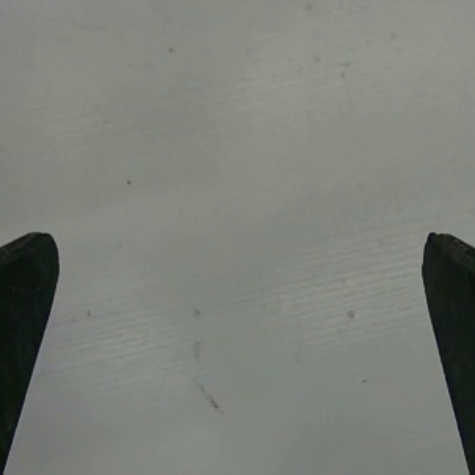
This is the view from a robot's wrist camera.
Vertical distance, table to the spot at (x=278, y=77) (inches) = 0.0
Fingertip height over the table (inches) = 8.1
